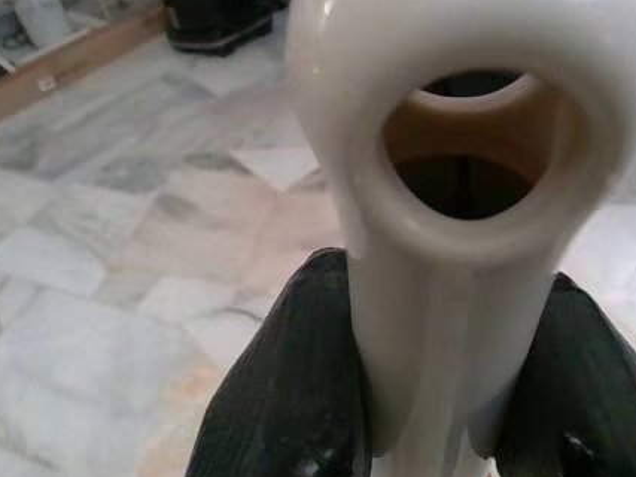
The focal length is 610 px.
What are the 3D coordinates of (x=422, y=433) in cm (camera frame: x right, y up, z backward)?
(1.3, -2.3, -7.2)

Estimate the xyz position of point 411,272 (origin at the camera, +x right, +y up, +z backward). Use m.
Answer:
(0.009, -0.003, -0.057)

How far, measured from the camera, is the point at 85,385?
1.086 meters

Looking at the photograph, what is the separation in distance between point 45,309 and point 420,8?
1.325 m

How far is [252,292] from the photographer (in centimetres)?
116.8

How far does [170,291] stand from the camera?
121.4cm

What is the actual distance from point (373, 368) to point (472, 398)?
12 mm

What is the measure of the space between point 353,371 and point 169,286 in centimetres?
119.6

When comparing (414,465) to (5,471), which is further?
(5,471)

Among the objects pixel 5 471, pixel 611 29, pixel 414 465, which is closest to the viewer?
pixel 611 29

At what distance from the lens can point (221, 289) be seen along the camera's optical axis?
1.191 m

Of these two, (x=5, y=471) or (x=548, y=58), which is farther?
(x=5, y=471)

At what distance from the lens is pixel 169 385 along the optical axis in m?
1.050

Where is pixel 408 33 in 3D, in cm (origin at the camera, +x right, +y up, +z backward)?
(0.8, 1.8, -5.1)

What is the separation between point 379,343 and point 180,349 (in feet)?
3.546

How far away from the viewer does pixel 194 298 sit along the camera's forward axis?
1.188m

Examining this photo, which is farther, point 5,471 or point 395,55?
point 5,471

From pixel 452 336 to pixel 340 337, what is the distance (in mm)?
16

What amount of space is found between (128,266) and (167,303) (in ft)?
0.521

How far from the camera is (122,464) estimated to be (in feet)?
3.158

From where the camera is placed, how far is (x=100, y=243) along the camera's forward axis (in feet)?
4.479

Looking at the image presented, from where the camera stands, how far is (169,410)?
1016 mm

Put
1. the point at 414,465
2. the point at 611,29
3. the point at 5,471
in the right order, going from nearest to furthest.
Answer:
the point at 611,29, the point at 414,465, the point at 5,471
